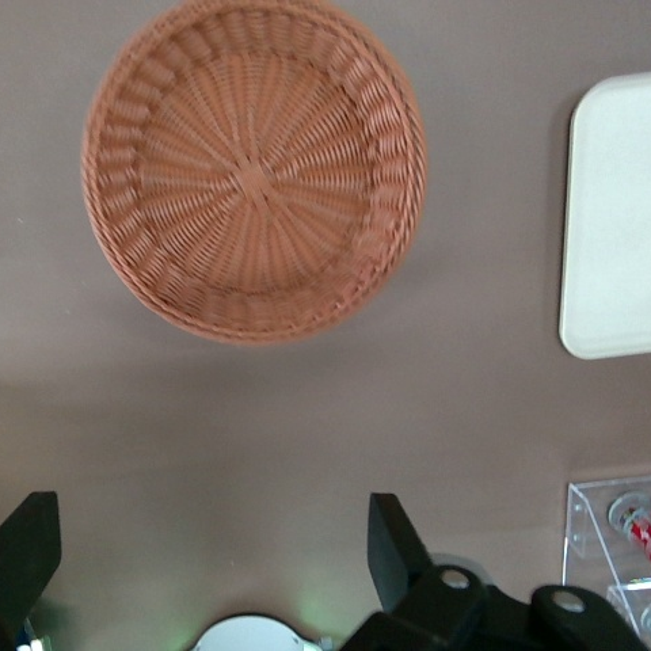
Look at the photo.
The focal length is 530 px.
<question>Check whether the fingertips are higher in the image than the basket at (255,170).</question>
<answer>no</answer>
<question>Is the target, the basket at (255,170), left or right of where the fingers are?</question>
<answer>right</answer>
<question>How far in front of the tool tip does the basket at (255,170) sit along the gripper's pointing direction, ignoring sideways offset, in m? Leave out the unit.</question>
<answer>0.351</answer>
